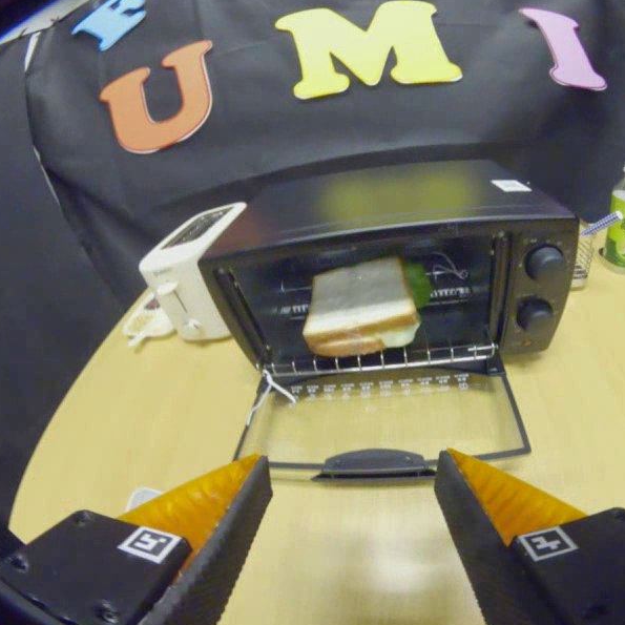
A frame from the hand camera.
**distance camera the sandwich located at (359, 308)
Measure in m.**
0.292 m

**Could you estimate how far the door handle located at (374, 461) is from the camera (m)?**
0.274 m

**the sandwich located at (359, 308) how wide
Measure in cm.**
9.8 cm

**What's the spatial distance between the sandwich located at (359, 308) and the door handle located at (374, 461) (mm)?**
151 mm

